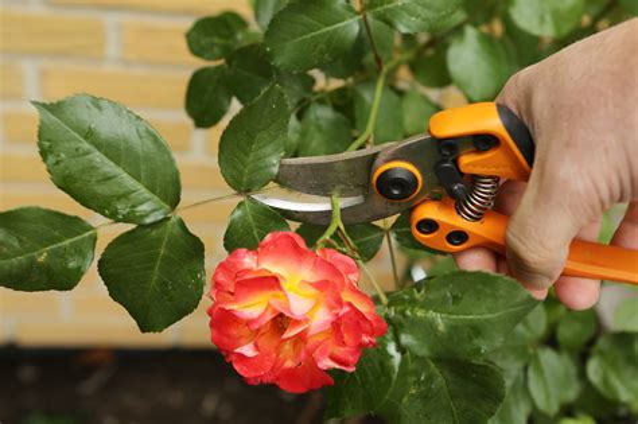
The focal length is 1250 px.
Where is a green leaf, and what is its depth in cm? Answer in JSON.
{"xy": [458, 314], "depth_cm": 51.7}
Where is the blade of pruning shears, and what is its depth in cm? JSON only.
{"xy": [349, 182], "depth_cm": 56.1}
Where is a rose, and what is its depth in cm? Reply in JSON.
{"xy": [291, 314], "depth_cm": 47.5}
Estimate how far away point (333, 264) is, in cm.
48.5
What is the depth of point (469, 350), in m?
0.52
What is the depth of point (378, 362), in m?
0.53
